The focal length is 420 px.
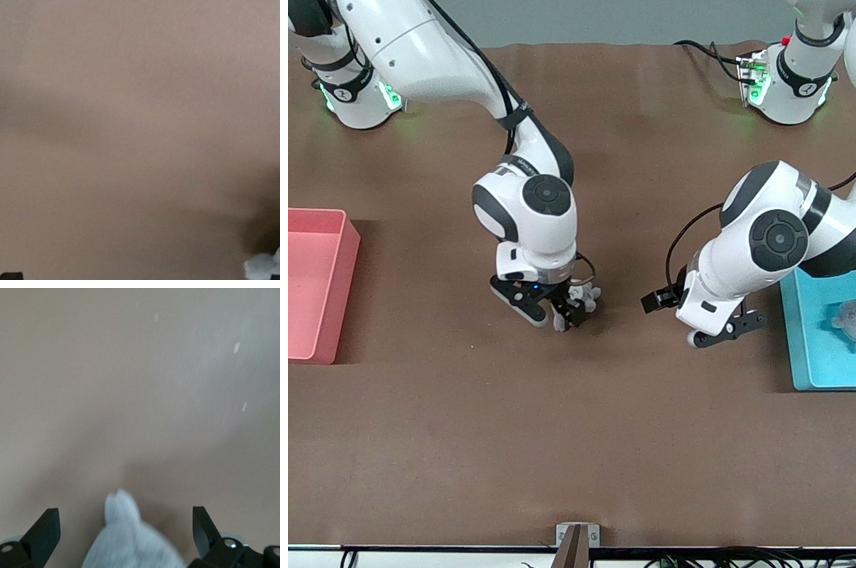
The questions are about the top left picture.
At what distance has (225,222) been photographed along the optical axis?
0.341 metres

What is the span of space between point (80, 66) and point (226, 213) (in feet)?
0.539

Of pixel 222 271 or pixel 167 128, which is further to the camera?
pixel 222 271

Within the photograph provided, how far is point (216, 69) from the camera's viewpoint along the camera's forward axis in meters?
0.300

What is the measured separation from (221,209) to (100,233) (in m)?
0.100

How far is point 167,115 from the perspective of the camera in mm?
310

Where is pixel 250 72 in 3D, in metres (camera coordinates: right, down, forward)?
(0.082, -0.050, 0.301)

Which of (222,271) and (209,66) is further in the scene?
(222,271)

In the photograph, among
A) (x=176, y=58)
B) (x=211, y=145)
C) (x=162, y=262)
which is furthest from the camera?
(x=162, y=262)

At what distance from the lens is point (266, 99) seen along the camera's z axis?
308 millimetres

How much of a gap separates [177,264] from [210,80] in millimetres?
159

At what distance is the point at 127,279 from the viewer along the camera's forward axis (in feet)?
1.163

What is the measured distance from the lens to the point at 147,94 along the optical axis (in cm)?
30.4

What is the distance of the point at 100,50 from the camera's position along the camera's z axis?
29.3 cm

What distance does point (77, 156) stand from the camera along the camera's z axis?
1.042 feet

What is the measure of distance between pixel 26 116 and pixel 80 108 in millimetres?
39

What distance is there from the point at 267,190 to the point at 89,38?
0.183 meters

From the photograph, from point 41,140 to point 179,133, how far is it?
103 millimetres

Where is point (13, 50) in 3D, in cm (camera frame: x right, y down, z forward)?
(-8.6, -6.2, 29.1)

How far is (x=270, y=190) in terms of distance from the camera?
333 mm

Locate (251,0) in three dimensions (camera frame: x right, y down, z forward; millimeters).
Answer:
(78, -98, 285)

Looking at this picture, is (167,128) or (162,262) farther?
(162,262)

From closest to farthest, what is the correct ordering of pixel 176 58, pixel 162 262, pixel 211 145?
pixel 176 58, pixel 211 145, pixel 162 262
